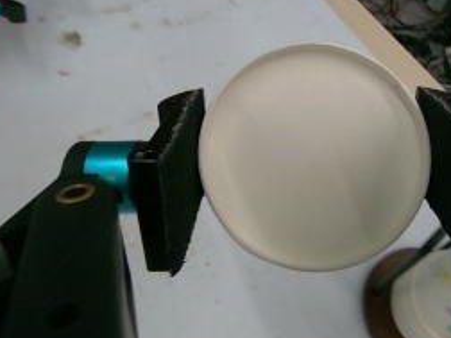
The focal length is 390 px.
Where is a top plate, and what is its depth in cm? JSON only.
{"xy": [314, 142], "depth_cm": 9.2}
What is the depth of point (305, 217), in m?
0.092
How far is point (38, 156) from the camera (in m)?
0.367
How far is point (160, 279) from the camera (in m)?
0.321
